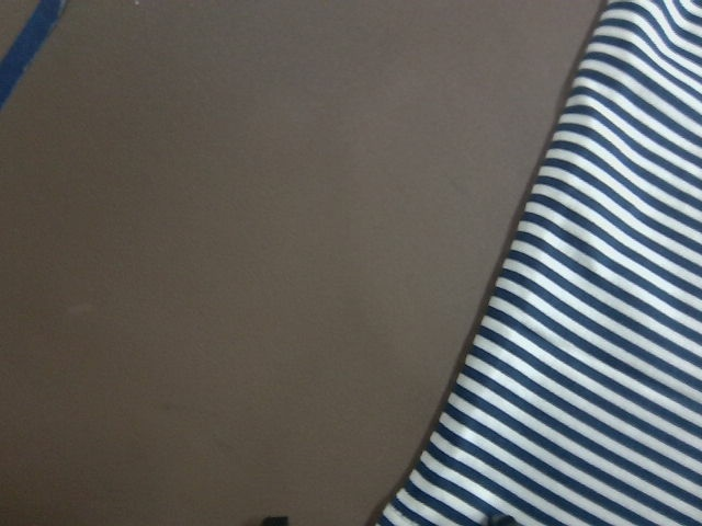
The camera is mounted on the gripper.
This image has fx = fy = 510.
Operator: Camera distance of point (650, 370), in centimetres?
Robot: 15.3 cm
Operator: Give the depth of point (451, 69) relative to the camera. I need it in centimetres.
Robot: 16.7 cm
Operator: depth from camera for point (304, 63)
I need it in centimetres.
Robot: 17.0 cm
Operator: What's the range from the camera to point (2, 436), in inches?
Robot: 6.3 in
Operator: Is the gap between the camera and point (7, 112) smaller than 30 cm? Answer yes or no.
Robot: yes
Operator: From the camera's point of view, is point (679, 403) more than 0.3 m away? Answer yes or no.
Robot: no
